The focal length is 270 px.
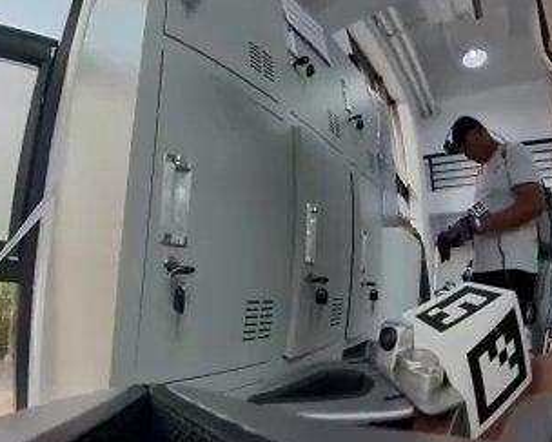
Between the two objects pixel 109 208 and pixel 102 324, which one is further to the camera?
pixel 109 208

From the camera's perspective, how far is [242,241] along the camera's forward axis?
1.272 feet

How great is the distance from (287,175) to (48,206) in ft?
1.75

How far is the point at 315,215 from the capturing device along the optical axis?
0.56 metres

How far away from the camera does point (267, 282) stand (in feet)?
1.42

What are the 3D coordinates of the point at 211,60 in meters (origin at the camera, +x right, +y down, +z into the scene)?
(-0.077, -0.240, 0.385)

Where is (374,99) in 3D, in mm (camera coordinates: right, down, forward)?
(490, -561, 1354)

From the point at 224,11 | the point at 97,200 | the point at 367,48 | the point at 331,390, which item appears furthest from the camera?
the point at 367,48

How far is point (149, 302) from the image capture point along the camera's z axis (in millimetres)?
256

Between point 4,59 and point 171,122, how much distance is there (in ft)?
3.29

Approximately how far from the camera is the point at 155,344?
0.26 m

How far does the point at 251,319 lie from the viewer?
394mm

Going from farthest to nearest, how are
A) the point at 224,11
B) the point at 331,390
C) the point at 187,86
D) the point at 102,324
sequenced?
the point at 224,11 > the point at 187,86 > the point at 102,324 > the point at 331,390

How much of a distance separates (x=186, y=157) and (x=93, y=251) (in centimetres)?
16.6

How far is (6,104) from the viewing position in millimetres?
622

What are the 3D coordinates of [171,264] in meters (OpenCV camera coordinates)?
(-0.110, 0.047, 0.282)

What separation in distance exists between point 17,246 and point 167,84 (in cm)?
74.7

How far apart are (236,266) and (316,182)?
0.29m

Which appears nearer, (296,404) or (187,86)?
(296,404)

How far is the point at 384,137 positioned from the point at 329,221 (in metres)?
0.94

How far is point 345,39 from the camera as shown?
2.93m

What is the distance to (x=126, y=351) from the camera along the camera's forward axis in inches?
8.88

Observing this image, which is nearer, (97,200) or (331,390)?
(331,390)
